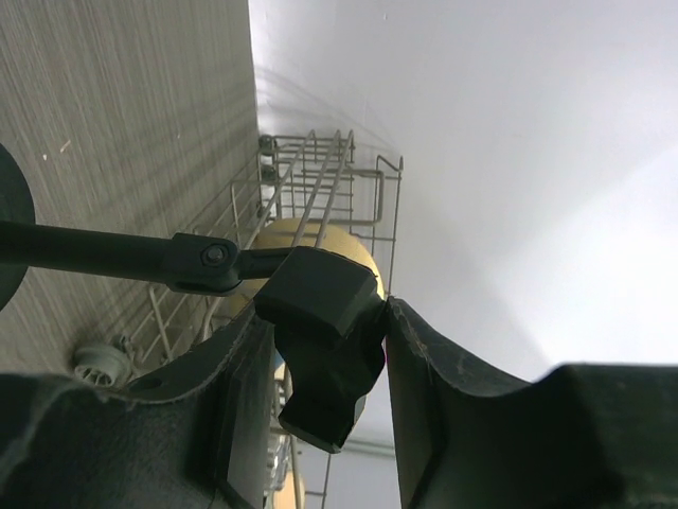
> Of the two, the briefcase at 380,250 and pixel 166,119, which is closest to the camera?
I can't tell, because I don't see any briefcase.
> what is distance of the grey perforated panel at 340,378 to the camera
No grey perforated panel in view, so I can't say.
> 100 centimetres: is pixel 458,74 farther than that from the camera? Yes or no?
No
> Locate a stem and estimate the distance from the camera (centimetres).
107,253, 15.6 centimetres
